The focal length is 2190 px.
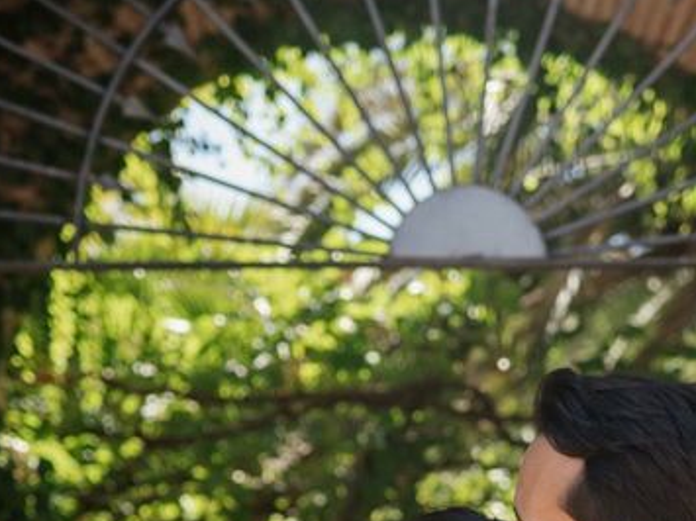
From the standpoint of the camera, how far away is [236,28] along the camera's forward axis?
24.7 ft

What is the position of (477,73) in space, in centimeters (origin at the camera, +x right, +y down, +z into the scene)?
(72, -105, 1224)

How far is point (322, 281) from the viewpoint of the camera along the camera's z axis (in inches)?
460

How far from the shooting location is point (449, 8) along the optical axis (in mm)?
7870

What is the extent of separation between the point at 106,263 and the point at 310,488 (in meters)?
6.70

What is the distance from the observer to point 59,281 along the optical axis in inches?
477

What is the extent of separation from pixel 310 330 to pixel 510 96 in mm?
1915

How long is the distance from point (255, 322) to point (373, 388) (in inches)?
45.2

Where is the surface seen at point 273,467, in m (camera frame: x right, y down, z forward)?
(-0.43, 1.18, 12.54)

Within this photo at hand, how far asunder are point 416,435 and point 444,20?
342cm

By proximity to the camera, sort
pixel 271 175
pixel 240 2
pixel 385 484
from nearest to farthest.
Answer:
pixel 240 2, pixel 385 484, pixel 271 175

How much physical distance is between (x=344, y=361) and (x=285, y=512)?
141cm

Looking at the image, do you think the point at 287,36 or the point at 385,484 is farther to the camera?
the point at 385,484

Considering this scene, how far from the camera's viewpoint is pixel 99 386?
12.0 m

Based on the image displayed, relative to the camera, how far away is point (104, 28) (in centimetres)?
701

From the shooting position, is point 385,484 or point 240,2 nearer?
point 240,2

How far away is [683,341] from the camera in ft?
40.2

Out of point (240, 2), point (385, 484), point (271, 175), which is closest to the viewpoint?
point (240, 2)

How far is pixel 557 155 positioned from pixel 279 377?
223cm

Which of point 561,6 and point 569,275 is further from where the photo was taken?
point 569,275

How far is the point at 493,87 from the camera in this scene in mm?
10799

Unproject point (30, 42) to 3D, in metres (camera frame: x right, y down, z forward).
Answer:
(-0.99, -0.69, 6.93)

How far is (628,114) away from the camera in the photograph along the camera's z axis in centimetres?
972
